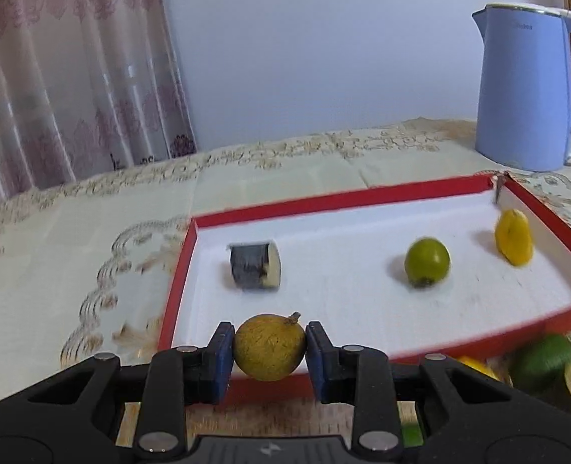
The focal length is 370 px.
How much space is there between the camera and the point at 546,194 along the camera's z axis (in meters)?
0.376

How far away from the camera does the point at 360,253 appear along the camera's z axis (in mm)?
317

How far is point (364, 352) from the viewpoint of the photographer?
0.101m

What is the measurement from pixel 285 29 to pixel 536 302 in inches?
43.03

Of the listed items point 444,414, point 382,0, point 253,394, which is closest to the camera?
point 444,414

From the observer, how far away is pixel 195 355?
0.331 feet

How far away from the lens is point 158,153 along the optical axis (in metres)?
1.219

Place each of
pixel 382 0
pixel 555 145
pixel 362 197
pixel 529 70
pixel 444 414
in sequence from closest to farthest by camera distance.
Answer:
1. pixel 444 414
2. pixel 362 197
3. pixel 529 70
4. pixel 555 145
5. pixel 382 0

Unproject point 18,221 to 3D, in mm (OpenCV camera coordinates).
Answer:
(-418, -18, 481)

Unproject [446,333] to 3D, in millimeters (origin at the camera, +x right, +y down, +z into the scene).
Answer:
(108, 67, 228)

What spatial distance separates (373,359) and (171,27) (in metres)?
1.352

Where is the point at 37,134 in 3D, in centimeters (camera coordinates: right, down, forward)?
(-63.7, -25.7, 79.3)

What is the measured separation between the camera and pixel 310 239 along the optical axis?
344mm

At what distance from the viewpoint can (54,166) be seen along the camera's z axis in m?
0.844

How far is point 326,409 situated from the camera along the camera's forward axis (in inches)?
7.66

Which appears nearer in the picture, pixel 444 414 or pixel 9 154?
pixel 444 414

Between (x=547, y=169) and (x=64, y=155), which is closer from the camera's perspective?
(x=547, y=169)

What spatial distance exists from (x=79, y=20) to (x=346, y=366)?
1125mm

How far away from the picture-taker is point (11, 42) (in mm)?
656

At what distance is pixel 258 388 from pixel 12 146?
0.901m

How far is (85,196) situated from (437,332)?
20.42 inches

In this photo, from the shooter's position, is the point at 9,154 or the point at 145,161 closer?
the point at 9,154

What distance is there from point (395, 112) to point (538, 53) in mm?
765
